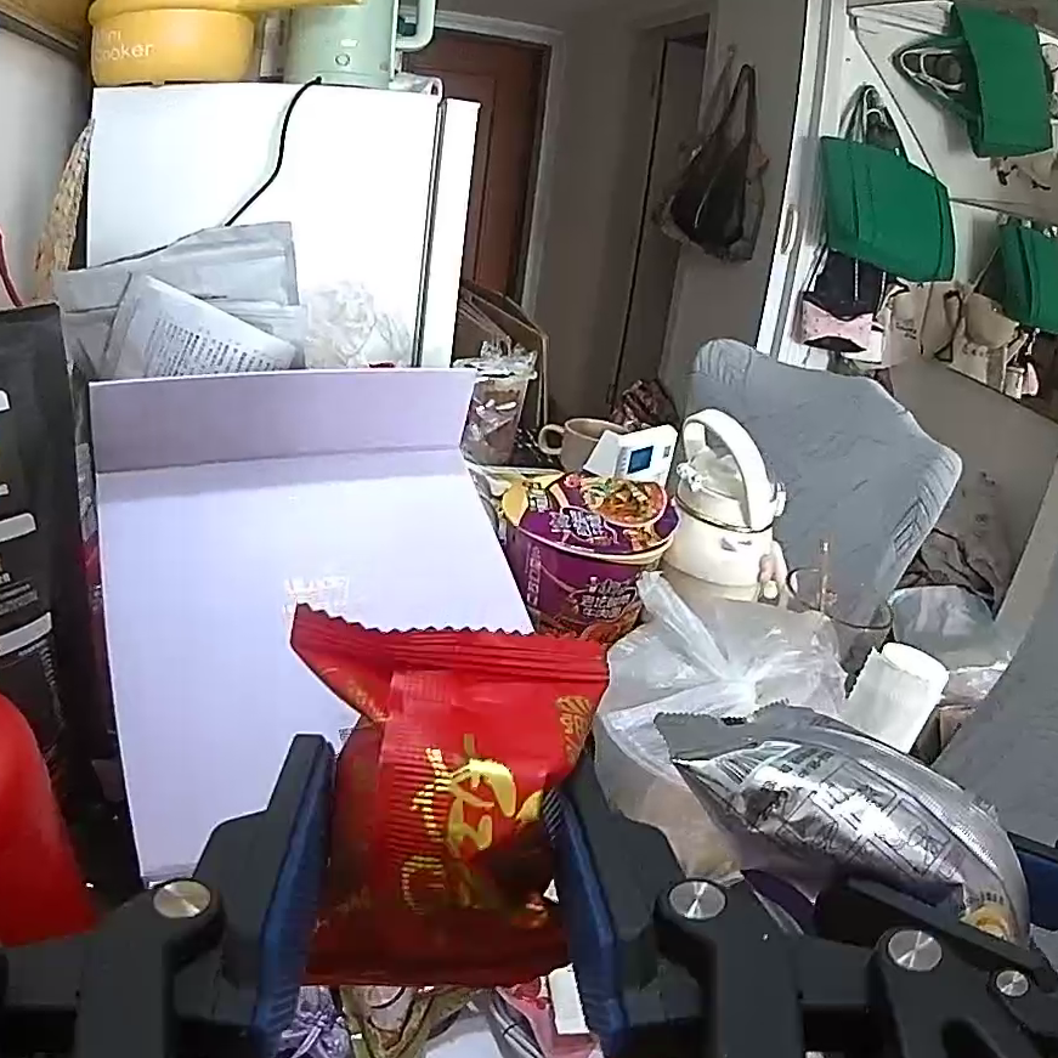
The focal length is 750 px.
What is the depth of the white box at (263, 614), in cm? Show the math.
True size ~ 22.3 cm
Opposite edges: (105, 633), (516, 586)
Size in the image = sqrt((516 - 105)**2 + (633 - 586)**2) = 414 px
Distance = focal length * true size / size in the image = 750 * 22.3 / 414 = 40.4 cm
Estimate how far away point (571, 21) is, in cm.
286.0
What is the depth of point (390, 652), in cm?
11.5
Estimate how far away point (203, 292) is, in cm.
51.0
